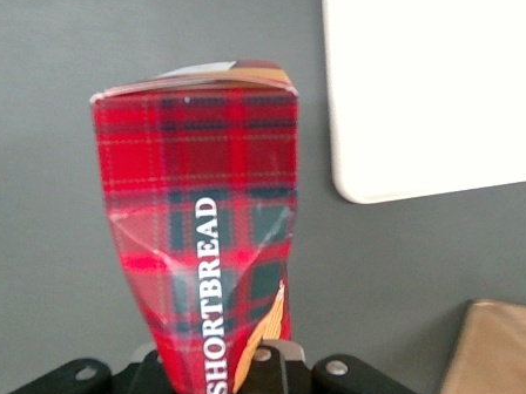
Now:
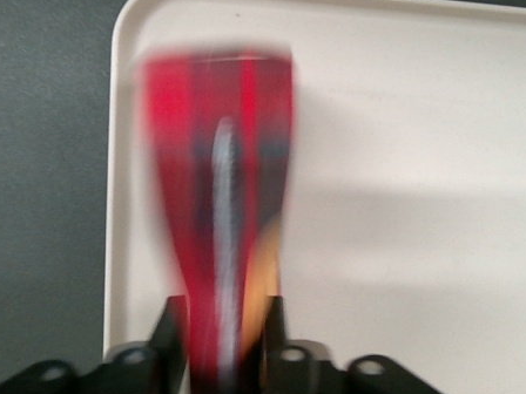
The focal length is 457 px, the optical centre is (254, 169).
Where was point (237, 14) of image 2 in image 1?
out of view
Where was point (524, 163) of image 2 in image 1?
out of view
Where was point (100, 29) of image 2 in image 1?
out of view
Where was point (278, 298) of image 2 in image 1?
on the gripper
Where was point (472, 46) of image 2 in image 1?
out of view
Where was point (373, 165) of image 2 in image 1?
[452, 17]
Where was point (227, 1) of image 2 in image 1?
out of view
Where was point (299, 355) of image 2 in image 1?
on the gripper
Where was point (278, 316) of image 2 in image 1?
on the gripper
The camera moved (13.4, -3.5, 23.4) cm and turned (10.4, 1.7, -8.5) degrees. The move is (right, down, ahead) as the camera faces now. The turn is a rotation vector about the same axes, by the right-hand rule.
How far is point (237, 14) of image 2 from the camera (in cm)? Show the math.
In image 1: out of view, so can't triangulate
Estimated depth: about 22.3 cm
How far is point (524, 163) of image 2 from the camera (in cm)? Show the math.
In image 1: out of view, so can't triangulate
Estimated depth: about 24.8 cm
